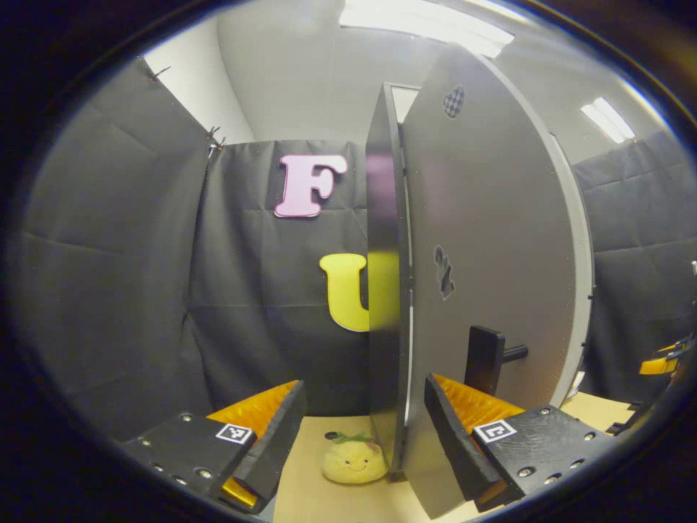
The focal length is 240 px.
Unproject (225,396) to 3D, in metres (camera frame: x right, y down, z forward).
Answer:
(-0.507, 0.615, 0.686)

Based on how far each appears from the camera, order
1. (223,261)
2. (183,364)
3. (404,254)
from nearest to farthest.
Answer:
(404,254)
(183,364)
(223,261)

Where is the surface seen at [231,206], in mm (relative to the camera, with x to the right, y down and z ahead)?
(-485, -256, 846)

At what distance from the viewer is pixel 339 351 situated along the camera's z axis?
2.752 feet

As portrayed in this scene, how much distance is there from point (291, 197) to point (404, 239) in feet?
2.23

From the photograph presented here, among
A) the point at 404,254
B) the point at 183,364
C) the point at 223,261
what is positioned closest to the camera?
the point at 404,254

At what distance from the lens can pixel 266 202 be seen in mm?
874

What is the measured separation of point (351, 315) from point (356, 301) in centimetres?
6.2

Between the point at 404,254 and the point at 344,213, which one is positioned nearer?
the point at 404,254

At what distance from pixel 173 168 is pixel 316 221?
0.65 m

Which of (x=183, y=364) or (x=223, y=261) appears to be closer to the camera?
(x=183, y=364)

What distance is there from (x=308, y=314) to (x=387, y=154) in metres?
0.68

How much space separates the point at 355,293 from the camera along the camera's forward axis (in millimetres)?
847

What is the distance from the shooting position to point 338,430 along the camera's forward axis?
72.2cm

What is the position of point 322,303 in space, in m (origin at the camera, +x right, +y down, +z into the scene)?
(-0.097, 0.180, 0.849)

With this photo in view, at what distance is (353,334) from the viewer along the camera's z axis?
84.8 centimetres

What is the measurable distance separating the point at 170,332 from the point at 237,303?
299 millimetres

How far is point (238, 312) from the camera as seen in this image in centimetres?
79.1

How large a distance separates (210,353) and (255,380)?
0.21 m

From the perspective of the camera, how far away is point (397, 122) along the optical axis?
0.37 m

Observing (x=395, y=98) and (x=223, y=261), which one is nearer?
(x=395, y=98)

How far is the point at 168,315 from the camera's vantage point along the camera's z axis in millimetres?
583

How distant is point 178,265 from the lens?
0.69 meters
